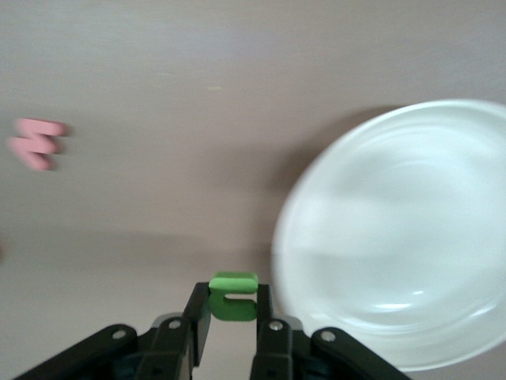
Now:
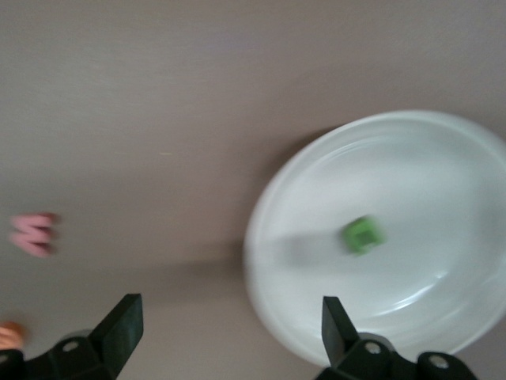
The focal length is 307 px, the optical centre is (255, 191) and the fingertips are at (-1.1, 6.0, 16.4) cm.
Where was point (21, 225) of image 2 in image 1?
[25, 129]
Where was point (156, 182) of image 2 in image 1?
[194, 116]
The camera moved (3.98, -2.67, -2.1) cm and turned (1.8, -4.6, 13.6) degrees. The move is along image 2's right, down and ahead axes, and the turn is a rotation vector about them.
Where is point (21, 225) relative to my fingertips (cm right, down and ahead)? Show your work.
Match in image 1: (25, 129)
Lens distortion: small
With the camera's turn undone = (25, 129) rotated by (-1.8, 4.6, -13.6) degrees = (55, 192)
Parallax in x = 55 − 21 = 34 px
Pixels from centre = 55 − 255 = -200 px
Depth = (focal length × move right − pixels from centre × move ahead) / parallax = (307 × 3.98 − (-200) × (-2.1)) / 34 = (1221.86 − 420) / 34 = 801.86 / 34 = 23.6 cm
Right of the camera ≈ -18.2 cm
Down from the camera ≈ 2.7 cm
Offset = (right, down, depth) − fingertips = (-18.2, 2.7, 23.6) − (-1.1, 6.0, 16.4) = (-17.1, -3.3, 7.2) cm
Between the fingers? no
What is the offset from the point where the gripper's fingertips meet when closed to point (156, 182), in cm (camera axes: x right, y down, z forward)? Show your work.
Match in image 1: (194, 116)
Lens distortion: small
With the camera's turn undone = (194, 116) rotated by (-1.8, 4.6, -13.6) degrees = (205, 140)
Parallax in x = 205 − 156 = 49 px
Pixels from centre = 205 − 255 = -50 px
Depth = (focal length × move right − pixels from centre × move ahead) / parallax = (307 × 3.98 − (-50) × (-2.1)) / 49 = (1221.86 − 105) / 49 = 1116.86 / 49 = 22.8 cm
Right of the camera = (x − centre x) × depth / focal length = (156 − 255) × 22.8 / 307 = -7.4 cm
Down from the camera = (y − centre y) × depth / focal length = (182 − 191) × 22.8 / 307 = -0.7 cm
Offset = (right, down, depth) − fingertips = (-7.4, -0.7, 22.8) − (-1.1, 6.0, 16.4) = (-6.3, -6.7, 6.4) cm
Between the fingers? no
